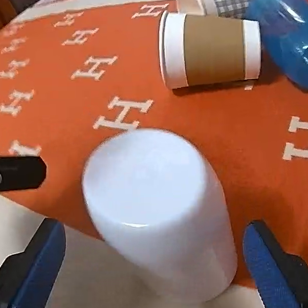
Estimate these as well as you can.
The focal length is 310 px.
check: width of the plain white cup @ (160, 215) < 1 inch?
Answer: No.
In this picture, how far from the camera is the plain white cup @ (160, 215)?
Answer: It's 0.106 metres away.
